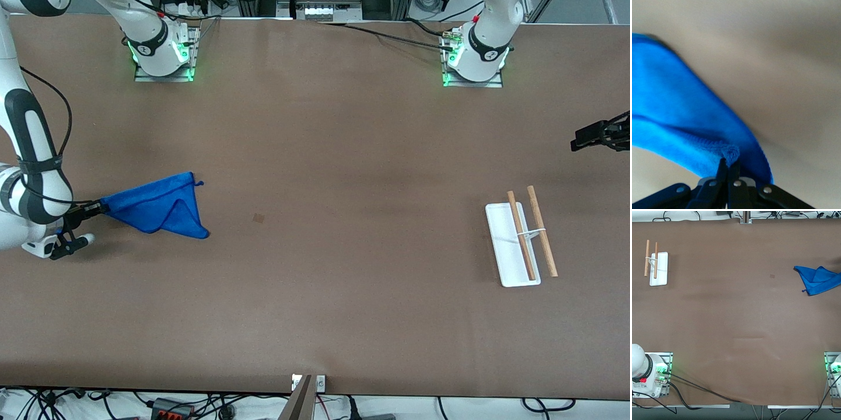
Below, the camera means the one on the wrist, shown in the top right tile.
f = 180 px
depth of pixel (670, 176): 29.0 centimeters.
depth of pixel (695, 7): 14.3 centimeters.
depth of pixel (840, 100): 13.6 centimeters.
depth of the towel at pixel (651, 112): 21.1 centimeters.
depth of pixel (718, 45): 15.2 centimeters.
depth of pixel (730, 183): 11.9 centimeters.
